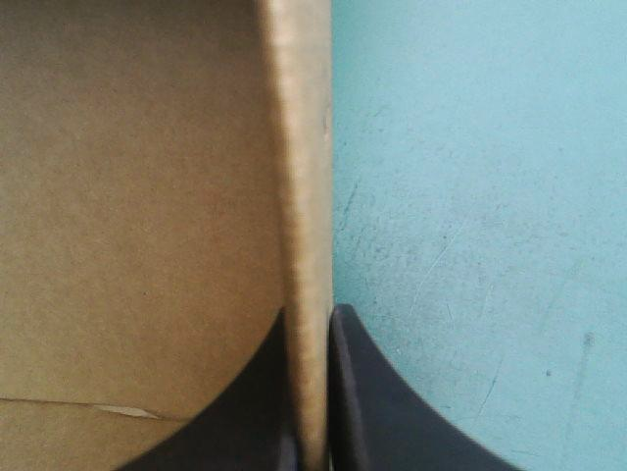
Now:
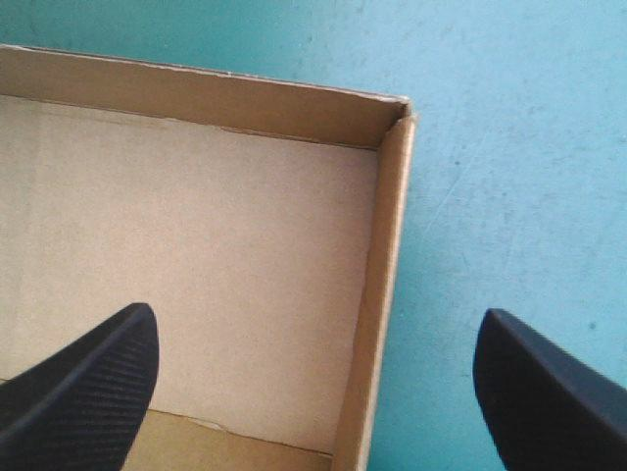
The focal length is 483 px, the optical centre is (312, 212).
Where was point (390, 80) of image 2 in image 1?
[400, 176]
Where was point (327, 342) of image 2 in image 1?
hidden
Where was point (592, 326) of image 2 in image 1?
[545, 372]
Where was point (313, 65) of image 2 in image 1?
[347, 160]
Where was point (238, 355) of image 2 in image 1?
hidden
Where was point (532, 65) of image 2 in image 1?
[500, 176]
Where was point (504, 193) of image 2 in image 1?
[479, 262]
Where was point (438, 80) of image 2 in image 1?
[434, 179]
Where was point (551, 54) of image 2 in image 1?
[512, 171]
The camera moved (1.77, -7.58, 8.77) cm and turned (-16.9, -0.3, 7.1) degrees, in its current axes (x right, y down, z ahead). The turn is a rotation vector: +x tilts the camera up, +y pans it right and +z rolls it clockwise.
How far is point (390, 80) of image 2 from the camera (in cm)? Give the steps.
Same point in image 1: (400, 176)
Lens distortion: small
With the camera's turn undone = (400, 176) rotated by (16.9, 0.3, -7.1) degrees = (394, 13)
Shift in y = 13 - 80 = -67 px
Pixels from centre = 13 - 212 = -199 px
Depth = (focal length × move down - pixels from centre × move ahead) / shift = (483 × (-7.58) - (-199) × 8.77) / (-67) = (-3661.14 - (-1745.23)) / (-67) = -1915.91 / (-67) = 28.6 cm
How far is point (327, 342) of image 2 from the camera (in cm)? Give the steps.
Same point in image 1: hidden, so can't triangulate
Depth ≈ 28.4 cm
